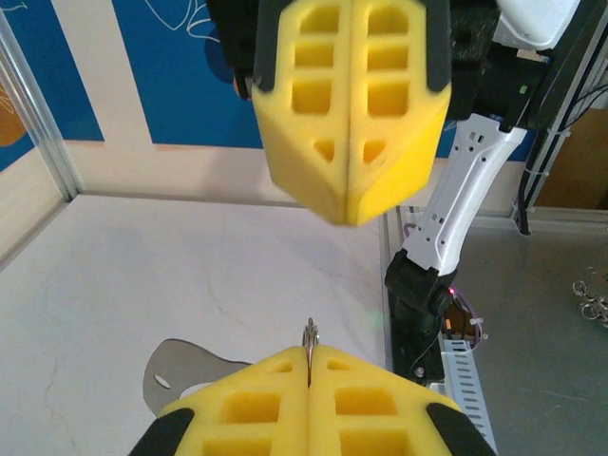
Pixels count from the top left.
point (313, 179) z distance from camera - 94 millimetres
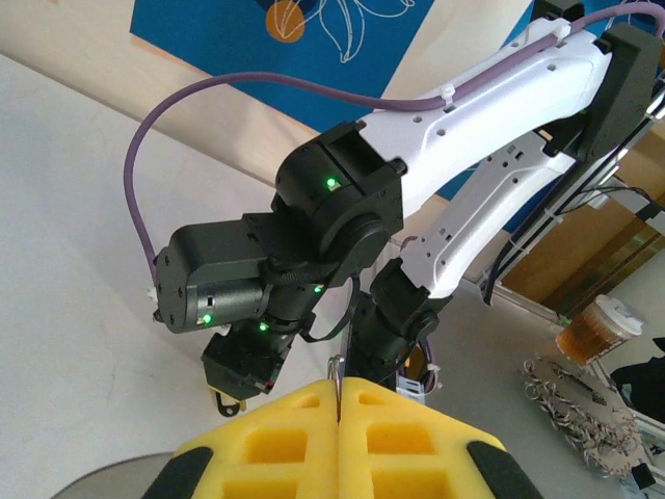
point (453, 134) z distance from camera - 267 millimetres
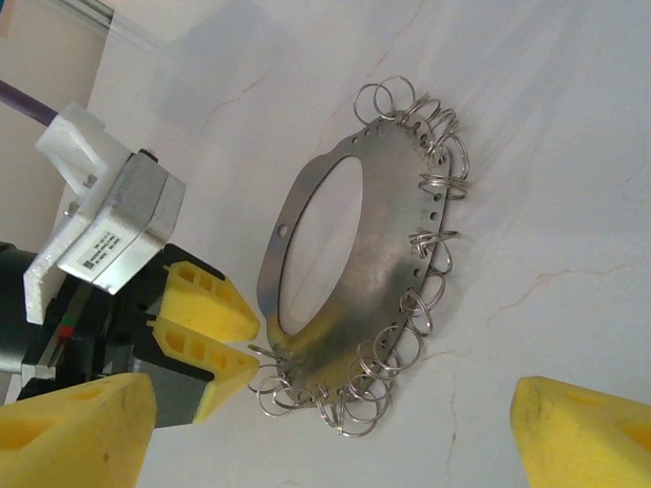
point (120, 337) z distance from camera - 181 millimetres
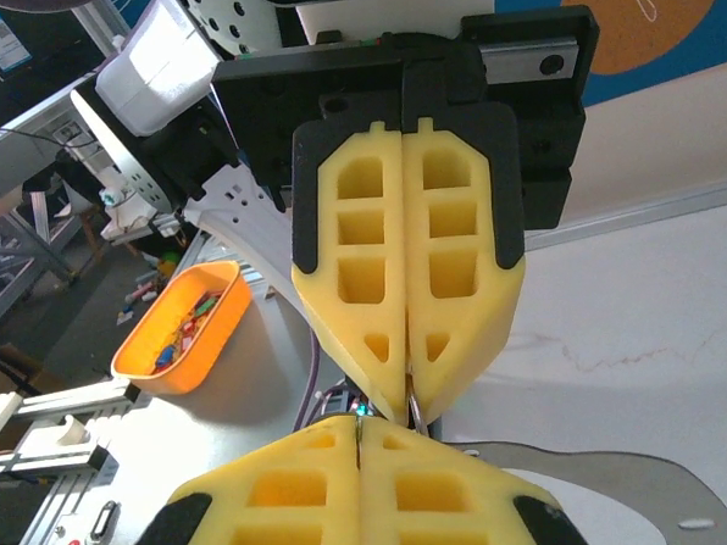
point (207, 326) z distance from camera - 726 millimetres
